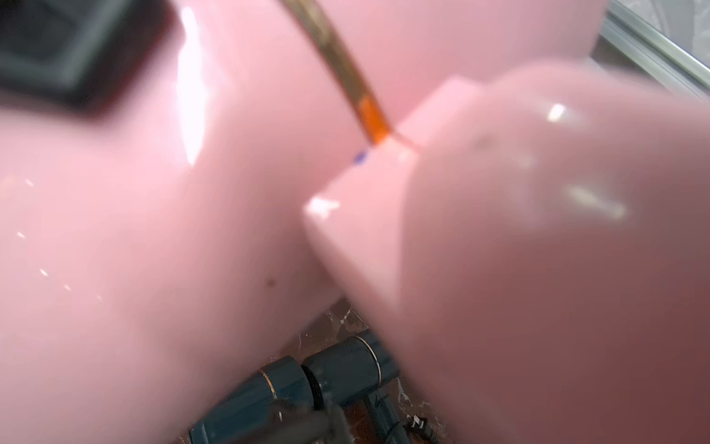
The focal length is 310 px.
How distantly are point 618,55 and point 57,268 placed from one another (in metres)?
0.59

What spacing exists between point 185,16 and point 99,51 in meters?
0.02

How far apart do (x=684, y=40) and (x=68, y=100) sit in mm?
585

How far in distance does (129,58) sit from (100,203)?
24 mm

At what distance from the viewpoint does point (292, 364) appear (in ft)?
1.07

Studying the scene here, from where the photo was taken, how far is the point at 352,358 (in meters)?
0.36

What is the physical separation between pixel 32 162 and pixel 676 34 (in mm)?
596

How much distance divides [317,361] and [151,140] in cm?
34.1

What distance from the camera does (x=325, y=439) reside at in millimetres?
73

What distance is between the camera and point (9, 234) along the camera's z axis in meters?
0.05

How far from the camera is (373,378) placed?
1.198ft

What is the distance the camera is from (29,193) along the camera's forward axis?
0.162 ft

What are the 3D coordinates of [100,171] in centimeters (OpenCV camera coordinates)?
(-4.3, -0.8, 4.8)

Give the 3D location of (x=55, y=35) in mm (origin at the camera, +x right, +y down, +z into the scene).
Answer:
(-50, -29, 48)

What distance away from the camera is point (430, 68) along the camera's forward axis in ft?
0.20

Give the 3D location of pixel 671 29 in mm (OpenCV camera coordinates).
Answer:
(361, -205, 429)

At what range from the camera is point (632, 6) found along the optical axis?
0.45 m

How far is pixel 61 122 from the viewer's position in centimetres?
5.0
